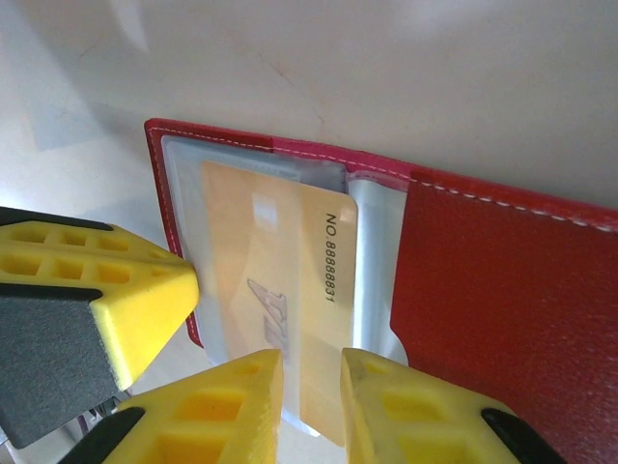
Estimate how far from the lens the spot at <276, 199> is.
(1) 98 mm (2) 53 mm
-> 1
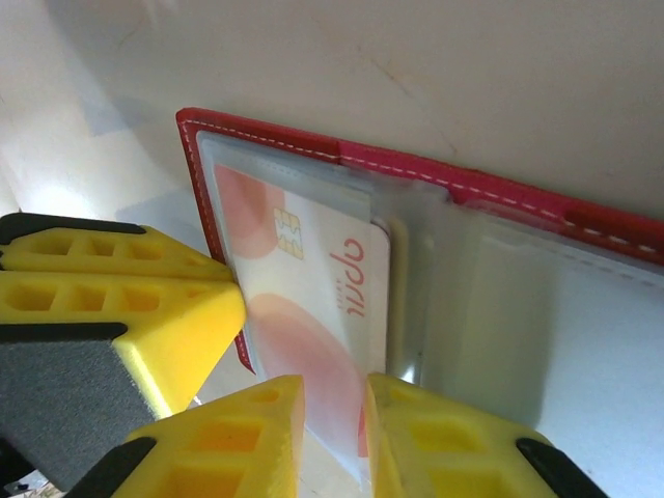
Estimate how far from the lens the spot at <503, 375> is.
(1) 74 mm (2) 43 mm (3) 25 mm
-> 1
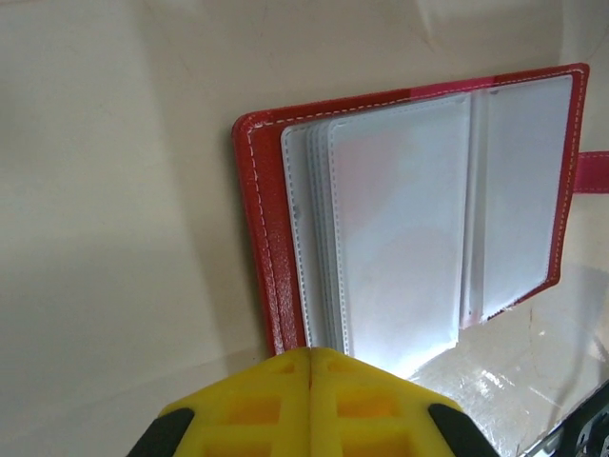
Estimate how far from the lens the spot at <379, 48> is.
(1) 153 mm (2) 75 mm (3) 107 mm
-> 3
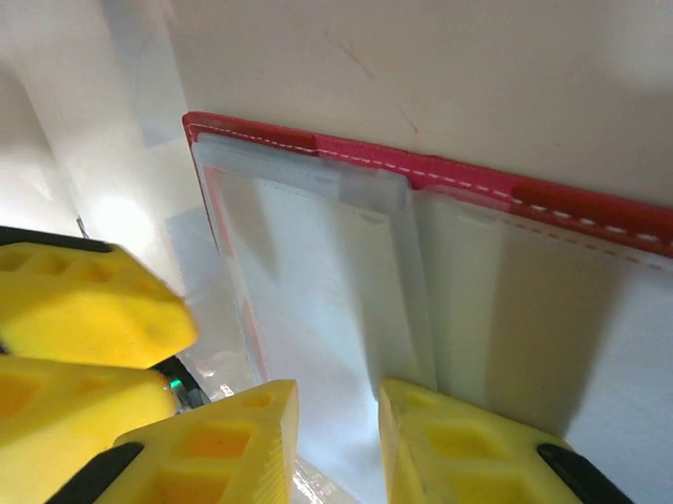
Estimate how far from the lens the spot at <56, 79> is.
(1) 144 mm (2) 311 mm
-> 2
